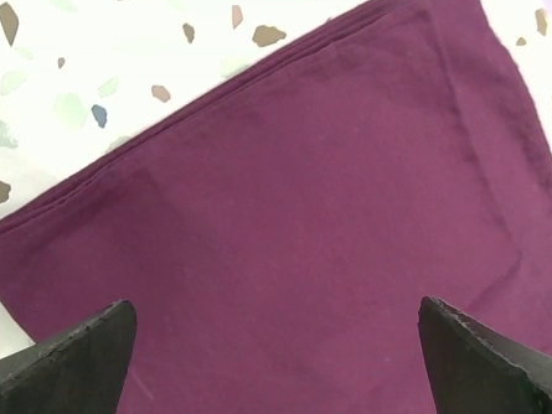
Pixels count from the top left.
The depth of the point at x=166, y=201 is 25.1 cm.
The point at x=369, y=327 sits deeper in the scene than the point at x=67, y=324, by 5.9 cm.
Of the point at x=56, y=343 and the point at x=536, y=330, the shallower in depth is the point at x=56, y=343.
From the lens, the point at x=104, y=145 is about 24.1 cm away.
